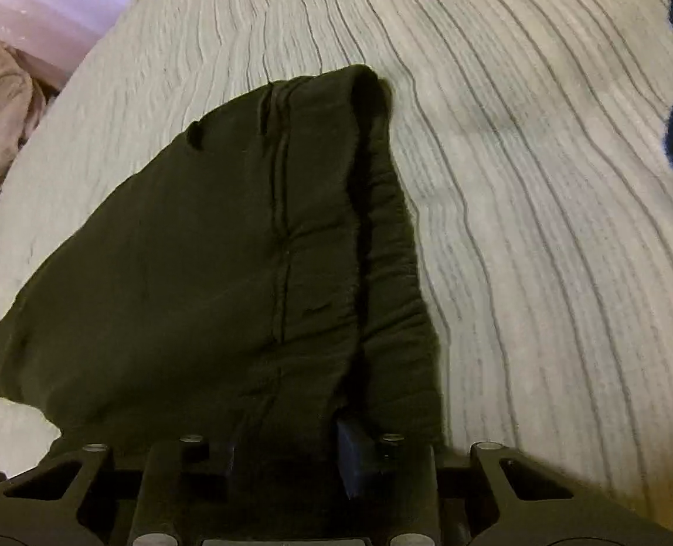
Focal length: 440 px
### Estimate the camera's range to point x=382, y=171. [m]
Approx. 0.18 metres.

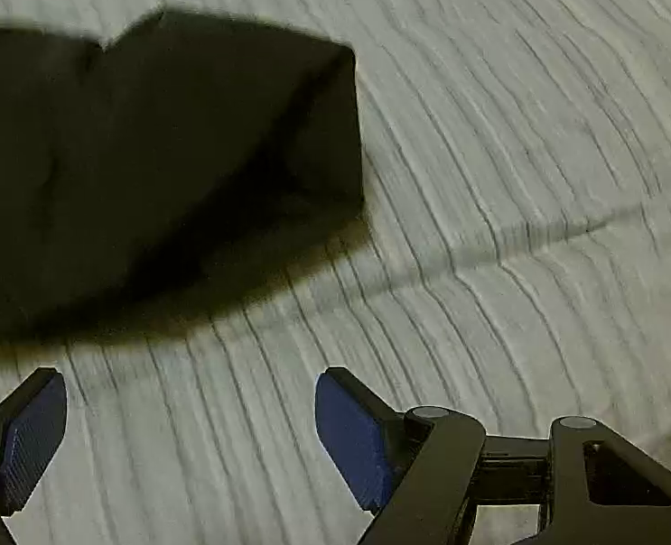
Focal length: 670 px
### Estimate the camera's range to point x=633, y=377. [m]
Approx. 0.37 metres.

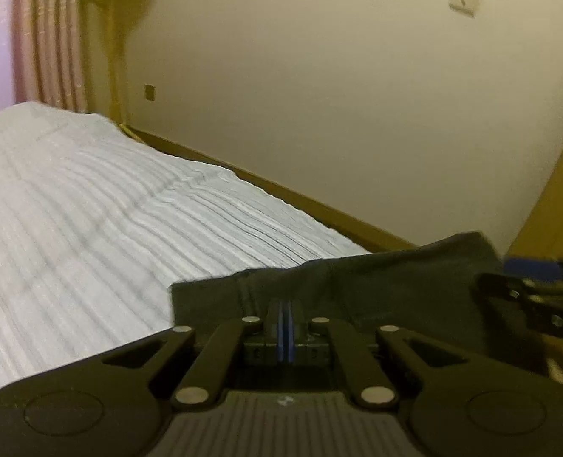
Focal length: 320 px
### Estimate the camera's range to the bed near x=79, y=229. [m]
Approx. 0.35 metres.

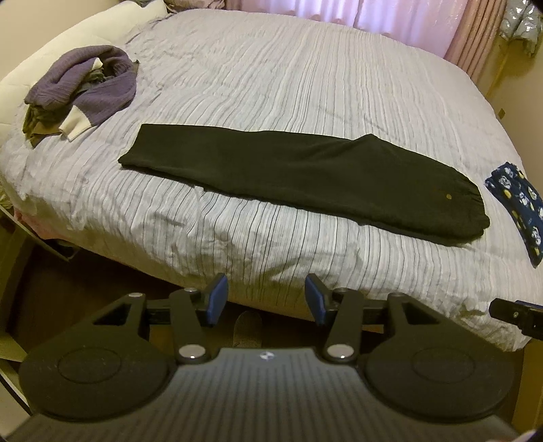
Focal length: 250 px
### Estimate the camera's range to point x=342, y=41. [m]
Approx. 0.96 metres.

